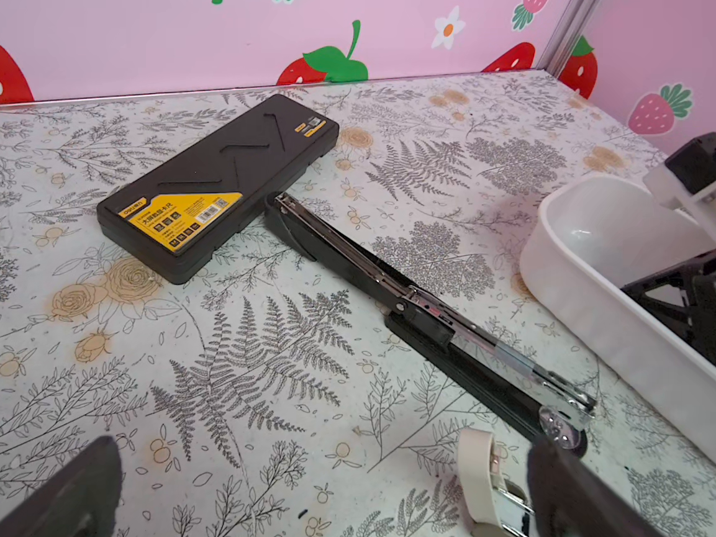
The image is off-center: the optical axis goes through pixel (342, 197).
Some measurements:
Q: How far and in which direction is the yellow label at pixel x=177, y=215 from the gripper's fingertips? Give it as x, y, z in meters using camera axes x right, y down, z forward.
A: -0.118, -0.053, 0.236
